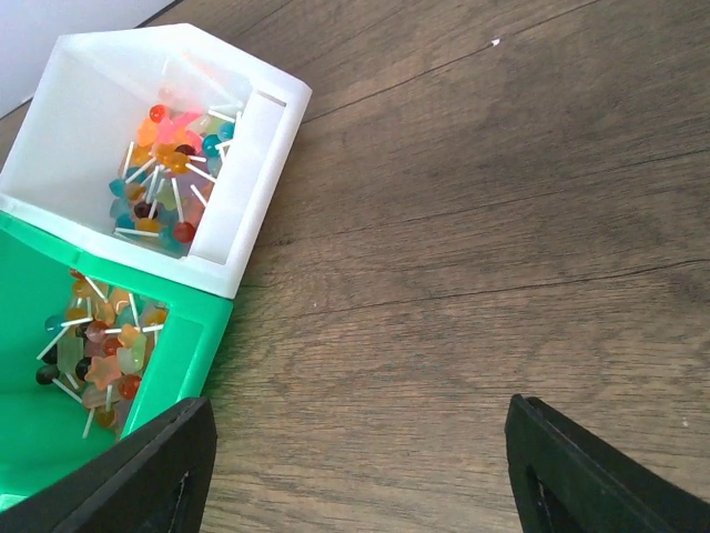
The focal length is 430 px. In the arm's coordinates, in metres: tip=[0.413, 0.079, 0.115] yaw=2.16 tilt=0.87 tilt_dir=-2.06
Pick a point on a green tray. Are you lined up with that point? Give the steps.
Green tray: pixel (42, 446)
Spot straight below the gripper: (476, 413)
Gap right in the image ≈ -0.231 m
Gap up in the image ≈ -0.022 m
Image right, in the arm's axes = (cos(yaw), sin(yaw)) = (cos(2.16), sin(2.16)) = (-0.556, 0.831)
Image up, in the arm's axes = (-sin(yaw), cos(yaw)) = (-0.831, -0.556)
Move = gap right × image right + gap up × image up = -0.231 × (-0.556, 0.831) + (-0.022) × (-0.831, -0.556) = (0.147, -0.180) m
Goal = tip + move = (0.413, 0.079) + (0.147, -0.180) = (0.560, -0.101) m
Distance to move = √(0.147² + (-0.180)²) = 0.232 m
Lined up (within 0.02 m)? 0.232 ≥ 0.02, so no
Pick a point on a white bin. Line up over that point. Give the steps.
White bin: pixel (102, 82)
Spot straight below the gripper: (476, 413)
Gap right in the image ≈ -0.214 m
Gap up in the image ≈ 0.204 m
Image right, in the arm's axes = (cos(yaw), sin(yaw)) = (cos(2.16), sin(2.16)) = (-0.556, 0.831)
Image up, in the arm's axes = (-sin(yaw), cos(yaw)) = (-0.831, -0.556)
Move = gap right × image right + gap up × image up = -0.214 × (-0.556, 0.831) + 0.204 × (-0.831, -0.556) = (-0.051, -0.291) m
Goal = tip + move = (0.413, 0.079) + (-0.051, -0.291) = (0.362, -0.212) m
Distance to move = √((-0.051)² + (-0.291)²) = 0.295 m
Lined up already (within 0.02 m)? 0.295 ≥ 0.02, so no
